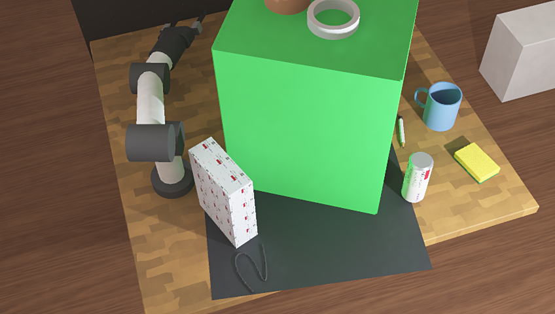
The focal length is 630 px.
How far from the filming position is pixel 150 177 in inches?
58.42

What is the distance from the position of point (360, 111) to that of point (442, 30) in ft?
5.56

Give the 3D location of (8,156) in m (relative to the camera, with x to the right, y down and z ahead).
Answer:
(-1.005, -0.004, 2.358)

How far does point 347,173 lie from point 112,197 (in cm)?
115.5

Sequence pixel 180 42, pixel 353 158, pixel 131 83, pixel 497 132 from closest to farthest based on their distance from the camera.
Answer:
pixel 353 158 → pixel 131 83 → pixel 180 42 → pixel 497 132

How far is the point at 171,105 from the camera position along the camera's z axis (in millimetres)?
1663

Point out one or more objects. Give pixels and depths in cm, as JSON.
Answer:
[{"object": "pencil", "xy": [401, 131], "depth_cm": 157.9}, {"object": "box", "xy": [224, 191], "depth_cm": 124.1}, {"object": "sponge", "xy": [476, 163], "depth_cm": 149.6}]

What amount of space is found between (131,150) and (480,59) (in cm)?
180.7

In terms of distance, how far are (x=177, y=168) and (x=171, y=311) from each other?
320 mm

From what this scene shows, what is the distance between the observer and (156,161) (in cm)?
126.6

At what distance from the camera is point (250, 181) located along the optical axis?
49.32 inches

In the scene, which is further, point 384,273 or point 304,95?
point 384,273

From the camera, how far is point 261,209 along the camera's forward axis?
146.1 centimetres

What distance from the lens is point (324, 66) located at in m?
1.12

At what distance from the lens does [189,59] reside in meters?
1.77

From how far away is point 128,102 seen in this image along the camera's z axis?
1674mm

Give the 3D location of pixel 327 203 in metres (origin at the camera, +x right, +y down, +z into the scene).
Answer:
(0.116, 0.107, 1.458)

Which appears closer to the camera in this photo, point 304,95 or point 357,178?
point 304,95
